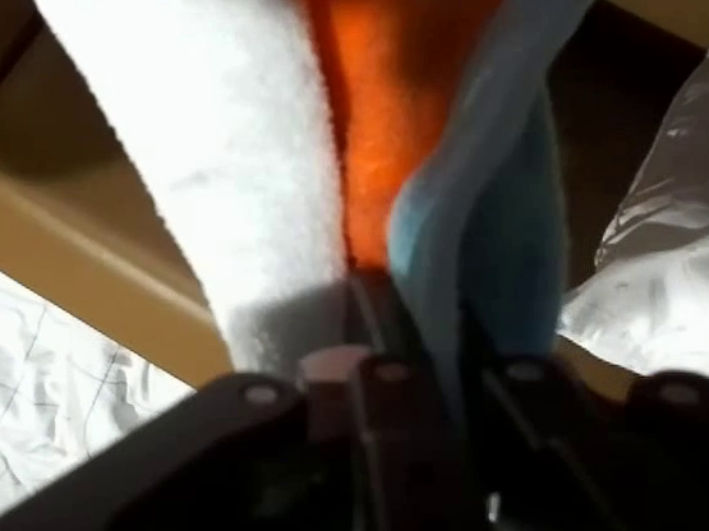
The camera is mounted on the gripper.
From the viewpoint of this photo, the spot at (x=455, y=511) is 9.6 cm away.
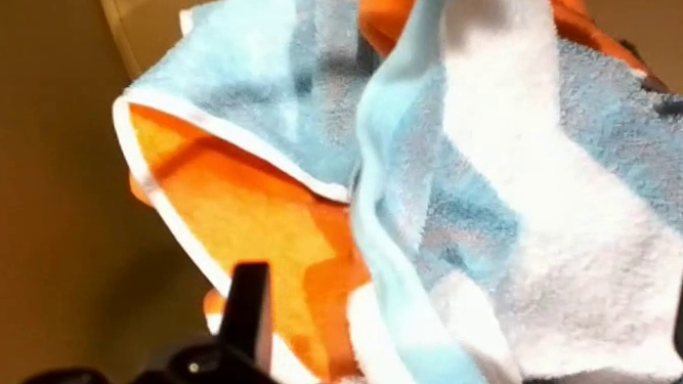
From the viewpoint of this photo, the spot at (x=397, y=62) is 25.1 cm away.
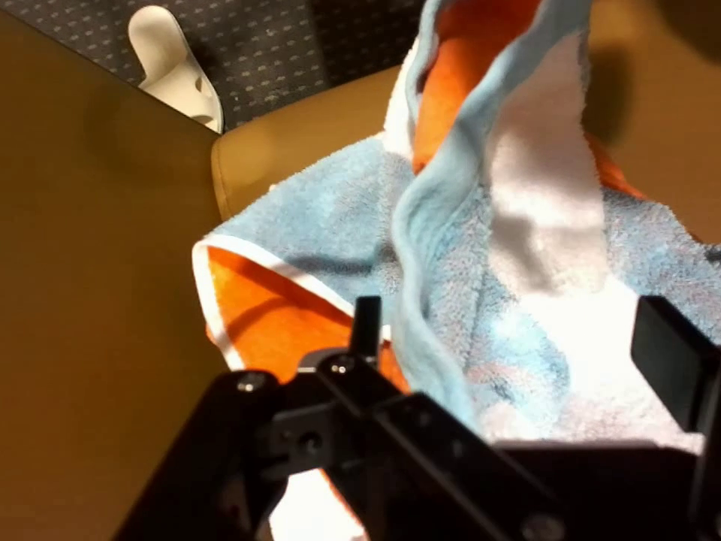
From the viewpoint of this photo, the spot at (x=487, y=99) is 19.1 cm away.
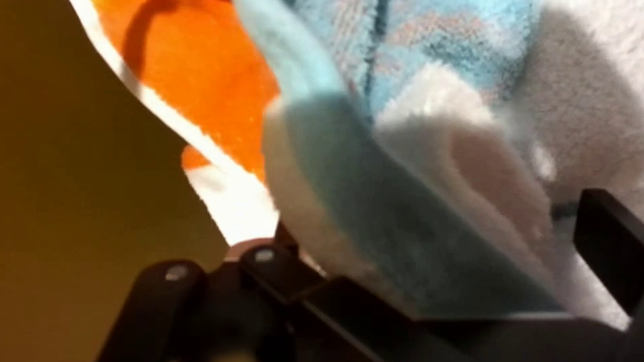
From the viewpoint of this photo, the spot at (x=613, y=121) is 15.8 cm away.
